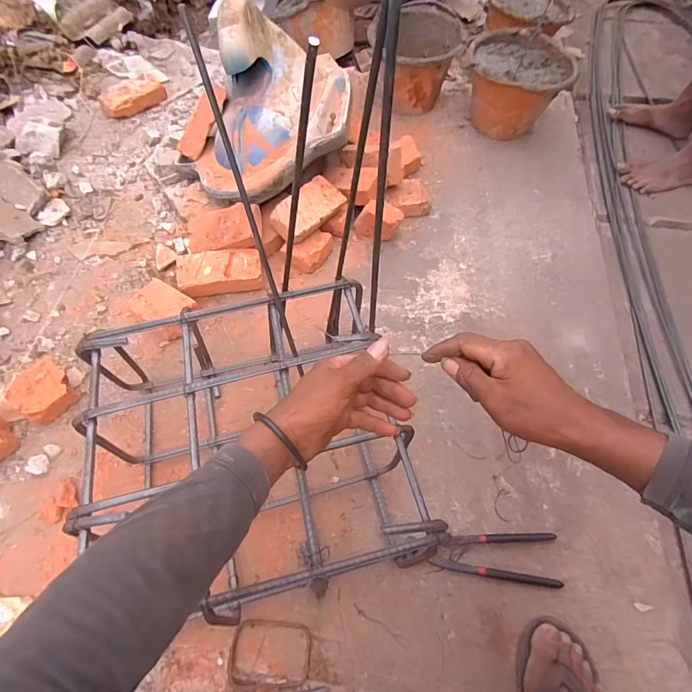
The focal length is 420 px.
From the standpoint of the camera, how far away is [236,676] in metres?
0.538

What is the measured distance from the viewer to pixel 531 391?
32.8cm

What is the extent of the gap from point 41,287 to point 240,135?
1.626 feet

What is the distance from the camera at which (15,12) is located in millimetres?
1108

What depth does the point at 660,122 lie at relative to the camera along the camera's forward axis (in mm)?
1307

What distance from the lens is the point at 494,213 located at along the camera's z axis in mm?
981

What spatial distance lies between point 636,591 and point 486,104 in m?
1.066

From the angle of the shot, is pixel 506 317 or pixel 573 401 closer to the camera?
pixel 573 401

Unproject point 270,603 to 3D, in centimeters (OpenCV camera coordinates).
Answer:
(-10.5, 35.6, 58.1)

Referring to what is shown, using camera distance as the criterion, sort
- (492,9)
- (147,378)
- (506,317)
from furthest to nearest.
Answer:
(492,9) → (506,317) → (147,378)

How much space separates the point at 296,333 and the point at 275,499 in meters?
0.306

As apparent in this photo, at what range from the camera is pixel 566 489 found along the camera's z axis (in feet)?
2.202

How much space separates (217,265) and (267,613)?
0.591 meters

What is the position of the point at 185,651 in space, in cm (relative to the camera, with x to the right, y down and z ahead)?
(-21.2, 40.2, 55.5)

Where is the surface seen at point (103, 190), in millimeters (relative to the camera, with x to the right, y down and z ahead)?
(-550, -353, 953)

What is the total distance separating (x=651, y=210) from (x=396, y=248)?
0.834 meters

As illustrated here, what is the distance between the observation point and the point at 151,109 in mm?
1101

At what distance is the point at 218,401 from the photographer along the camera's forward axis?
2.387 ft

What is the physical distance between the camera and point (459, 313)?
844 mm

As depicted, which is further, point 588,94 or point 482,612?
point 588,94

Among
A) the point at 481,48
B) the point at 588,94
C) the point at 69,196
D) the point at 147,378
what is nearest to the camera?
the point at 147,378

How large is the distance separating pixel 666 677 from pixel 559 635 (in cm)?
16.1

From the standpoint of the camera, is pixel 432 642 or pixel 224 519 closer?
pixel 224 519
